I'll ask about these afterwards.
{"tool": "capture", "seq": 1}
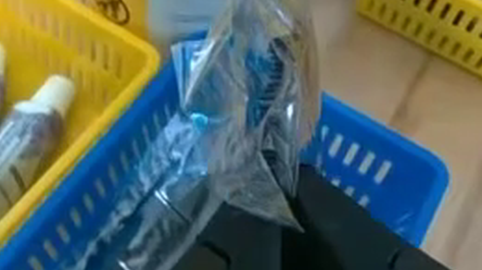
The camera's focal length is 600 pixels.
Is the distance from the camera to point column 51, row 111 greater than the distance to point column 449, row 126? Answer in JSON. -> {"answer": false}
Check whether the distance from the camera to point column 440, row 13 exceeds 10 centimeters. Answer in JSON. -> {"answer": true}
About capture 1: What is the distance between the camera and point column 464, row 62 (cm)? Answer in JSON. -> {"answer_cm": 31.3}
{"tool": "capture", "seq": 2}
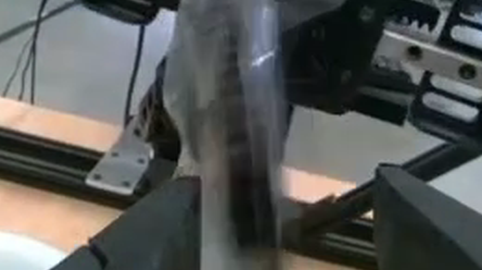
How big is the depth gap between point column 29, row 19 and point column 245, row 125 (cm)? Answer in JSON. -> {"answer_cm": 360.4}
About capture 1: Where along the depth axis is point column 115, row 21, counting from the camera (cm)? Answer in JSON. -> {"answer_cm": 25.1}
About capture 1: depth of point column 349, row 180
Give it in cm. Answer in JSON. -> {"answer_cm": 25.4}
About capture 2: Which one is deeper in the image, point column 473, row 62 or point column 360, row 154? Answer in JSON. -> {"answer": "point column 360, row 154"}
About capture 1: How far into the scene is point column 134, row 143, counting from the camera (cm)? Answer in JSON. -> {"answer_cm": 23.2}
